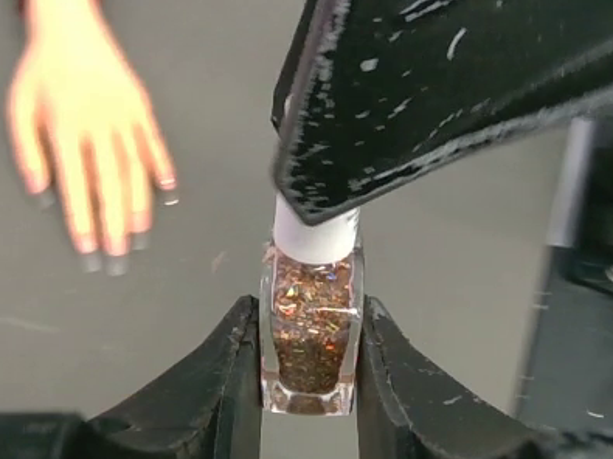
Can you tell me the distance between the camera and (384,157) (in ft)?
0.312

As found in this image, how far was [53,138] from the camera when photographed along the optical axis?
37.9 cm

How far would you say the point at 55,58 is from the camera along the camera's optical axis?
39.7cm

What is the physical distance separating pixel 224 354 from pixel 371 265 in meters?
0.291

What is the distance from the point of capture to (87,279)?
364mm

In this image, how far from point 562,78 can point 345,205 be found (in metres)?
0.038

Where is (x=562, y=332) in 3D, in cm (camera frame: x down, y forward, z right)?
(6.5, 38.2, 16.2)

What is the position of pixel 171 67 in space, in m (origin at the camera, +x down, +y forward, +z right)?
(-0.121, 0.451, -0.100)

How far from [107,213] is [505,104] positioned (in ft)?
1.054

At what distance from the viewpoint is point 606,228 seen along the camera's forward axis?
1.364 ft

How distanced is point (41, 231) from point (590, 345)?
0.351 meters

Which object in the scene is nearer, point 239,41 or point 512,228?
point 512,228

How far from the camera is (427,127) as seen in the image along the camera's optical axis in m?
0.091

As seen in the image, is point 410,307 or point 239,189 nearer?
point 410,307

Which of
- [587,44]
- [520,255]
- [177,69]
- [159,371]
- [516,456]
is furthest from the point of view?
[177,69]

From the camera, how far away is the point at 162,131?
423 millimetres

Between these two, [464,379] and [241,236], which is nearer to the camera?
[464,379]

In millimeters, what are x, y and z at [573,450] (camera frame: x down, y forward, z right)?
(12, 32, 14)

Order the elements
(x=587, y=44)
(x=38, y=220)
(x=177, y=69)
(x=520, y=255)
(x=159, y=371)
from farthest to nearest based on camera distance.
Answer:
(x=177, y=69), (x=520, y=255), (x=38, y=220), (x=159, y=371), (x=587, y=44)

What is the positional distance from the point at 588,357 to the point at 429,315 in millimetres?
102

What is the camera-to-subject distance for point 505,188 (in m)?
0.433

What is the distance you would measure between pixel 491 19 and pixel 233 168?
0.343 meters

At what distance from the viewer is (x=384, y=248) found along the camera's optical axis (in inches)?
15.66
